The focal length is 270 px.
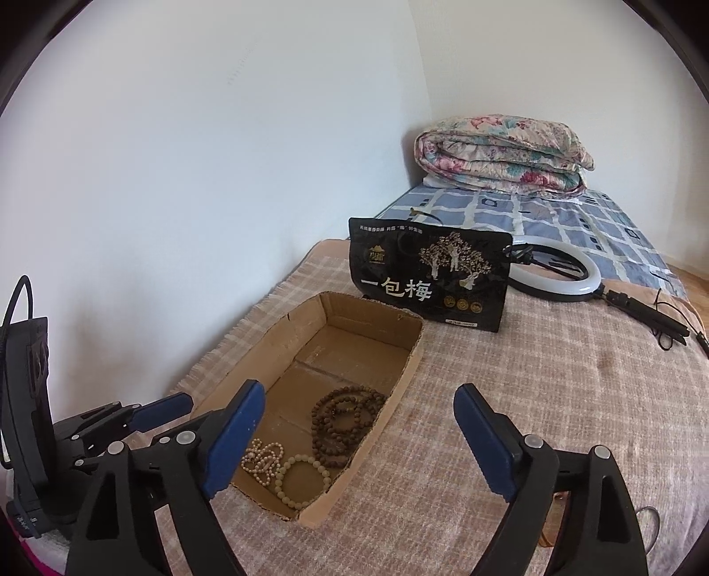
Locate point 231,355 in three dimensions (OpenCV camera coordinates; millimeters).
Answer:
(-201, 77, 403)

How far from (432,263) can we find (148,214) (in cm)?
41.7

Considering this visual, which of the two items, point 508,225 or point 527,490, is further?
point 508,225

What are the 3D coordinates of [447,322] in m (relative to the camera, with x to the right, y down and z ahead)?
(0.132, 0.021, 0.381)

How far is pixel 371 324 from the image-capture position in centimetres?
36.9

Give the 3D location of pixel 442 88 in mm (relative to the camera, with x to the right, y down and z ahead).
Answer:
(457, -1176, 1060)

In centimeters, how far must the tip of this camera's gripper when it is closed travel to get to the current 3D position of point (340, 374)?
21.5

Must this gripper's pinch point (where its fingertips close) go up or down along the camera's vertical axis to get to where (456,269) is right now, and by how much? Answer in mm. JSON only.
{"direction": "up", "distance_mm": 88}

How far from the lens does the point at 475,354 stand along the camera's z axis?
0.333 metres

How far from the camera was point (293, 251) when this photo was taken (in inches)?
23.07

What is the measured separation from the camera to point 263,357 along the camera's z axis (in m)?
0.329

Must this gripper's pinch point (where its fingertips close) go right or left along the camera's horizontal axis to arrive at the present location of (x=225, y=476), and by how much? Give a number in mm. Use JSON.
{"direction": "left", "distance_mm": 44}

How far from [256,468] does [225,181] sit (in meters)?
0.437

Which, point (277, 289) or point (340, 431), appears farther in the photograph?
point (277, 289)

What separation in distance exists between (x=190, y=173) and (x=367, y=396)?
1.373 ft

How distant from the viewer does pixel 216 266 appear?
0.425 meters

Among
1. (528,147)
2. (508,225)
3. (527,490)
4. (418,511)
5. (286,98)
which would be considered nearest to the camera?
(527,490)

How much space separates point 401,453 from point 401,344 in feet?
0.486

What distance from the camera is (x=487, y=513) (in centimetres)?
17.7

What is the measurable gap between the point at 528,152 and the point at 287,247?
36.84 inches

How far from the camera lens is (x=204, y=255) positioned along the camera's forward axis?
401mm

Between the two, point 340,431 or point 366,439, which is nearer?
point 366,439

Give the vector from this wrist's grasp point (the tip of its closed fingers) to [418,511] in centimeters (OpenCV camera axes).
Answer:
(5.6, 15.2, 6.8)

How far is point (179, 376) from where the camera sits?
38.6 centimetres

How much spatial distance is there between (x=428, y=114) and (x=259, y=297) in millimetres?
1315

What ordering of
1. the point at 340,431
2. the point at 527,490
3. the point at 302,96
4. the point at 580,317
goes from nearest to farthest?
the point at 527,490 → the point at 340,431 → the point at 580,317 → the point at 302,96

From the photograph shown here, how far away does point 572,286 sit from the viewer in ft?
1.161
